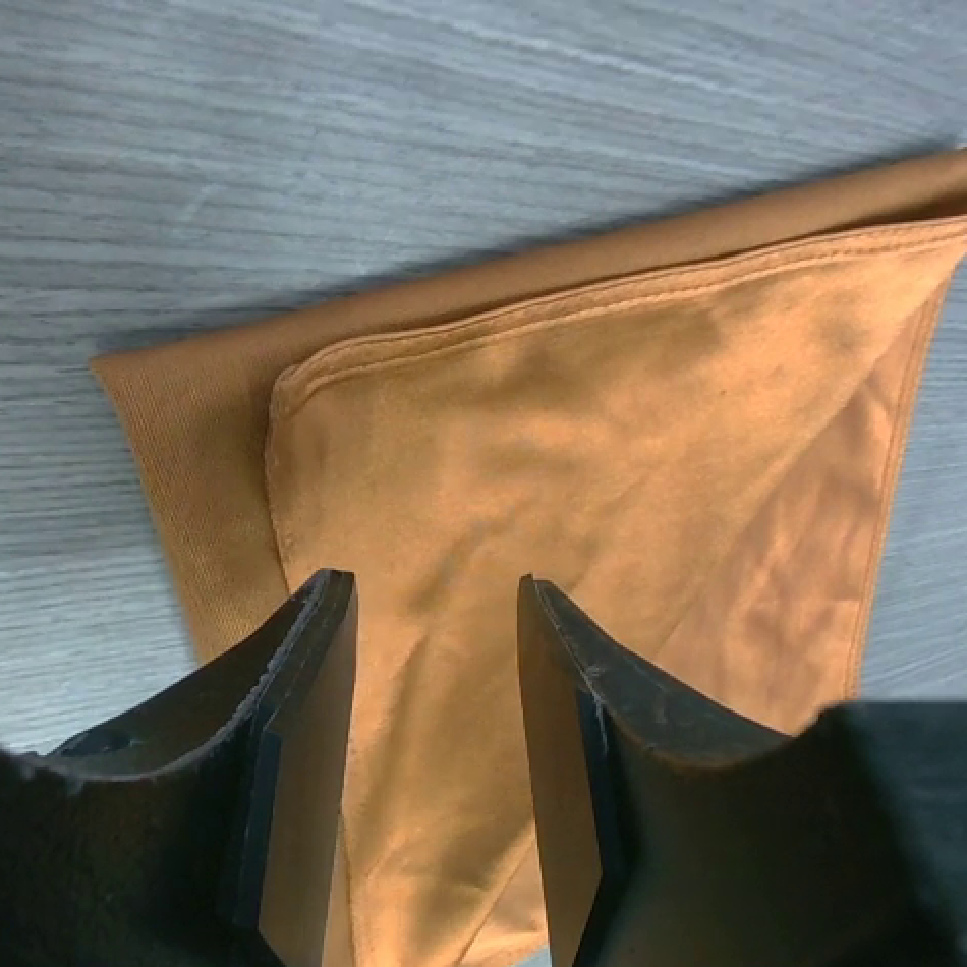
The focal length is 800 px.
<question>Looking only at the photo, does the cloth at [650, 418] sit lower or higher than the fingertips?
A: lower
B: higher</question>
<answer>B</answer>
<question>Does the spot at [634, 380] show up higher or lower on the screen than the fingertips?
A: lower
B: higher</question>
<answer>B</answer>
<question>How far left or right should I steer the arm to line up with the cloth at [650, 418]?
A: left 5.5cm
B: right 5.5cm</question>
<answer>B</answer>
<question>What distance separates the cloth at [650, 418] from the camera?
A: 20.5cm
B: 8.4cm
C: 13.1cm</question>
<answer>A</answer>
